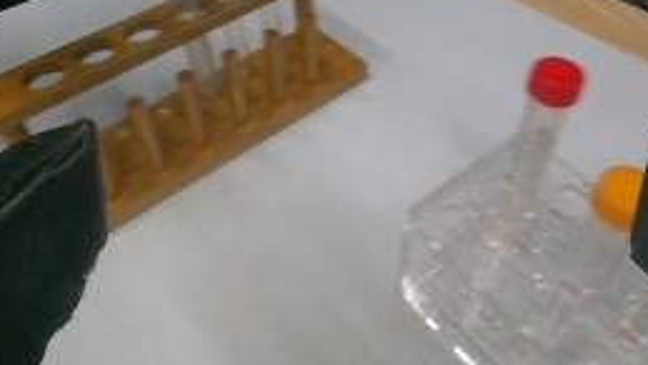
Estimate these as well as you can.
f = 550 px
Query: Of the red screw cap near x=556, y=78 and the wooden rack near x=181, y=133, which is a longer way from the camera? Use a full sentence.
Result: Measured from the camera, the farther of the red screw cap near x=556, y=78 and the wooden rack near x=181, y=133 is the wooden rack.
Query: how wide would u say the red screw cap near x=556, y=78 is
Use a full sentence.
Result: A grasp on the red screw cap near x=556, y=78 requires a jaw opening of about 0.019 m.
